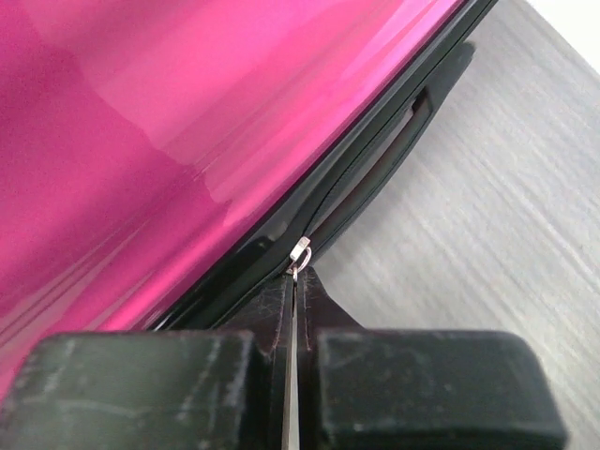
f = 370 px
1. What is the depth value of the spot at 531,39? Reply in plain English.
Looks like 33 cm.
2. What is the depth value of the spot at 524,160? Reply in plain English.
Looks like 29 cm.
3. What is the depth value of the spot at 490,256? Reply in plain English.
Looks like 26 cm.
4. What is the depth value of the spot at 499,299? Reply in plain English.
Looks like 26 cm.
